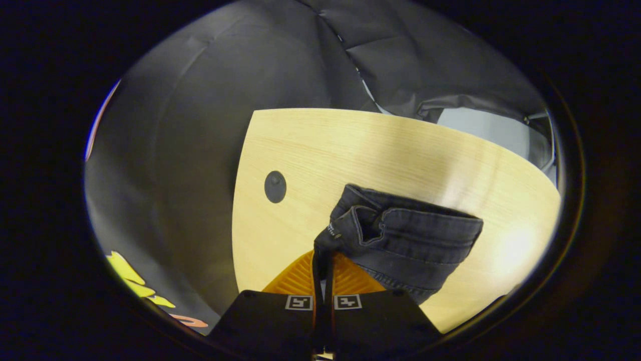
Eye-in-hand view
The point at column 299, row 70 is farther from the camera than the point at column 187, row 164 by 2.1 inches.
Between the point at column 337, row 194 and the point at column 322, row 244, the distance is 3.3 inches.
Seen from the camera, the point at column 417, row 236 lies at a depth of 5.2 inches.
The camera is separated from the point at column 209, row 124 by 9.3 inches.
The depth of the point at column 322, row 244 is 5.5 inches.
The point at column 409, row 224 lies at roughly 5.5 inches from the camera.
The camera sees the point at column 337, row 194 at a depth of 8.1 inches.
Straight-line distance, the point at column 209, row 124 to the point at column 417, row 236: 15.1 inches.
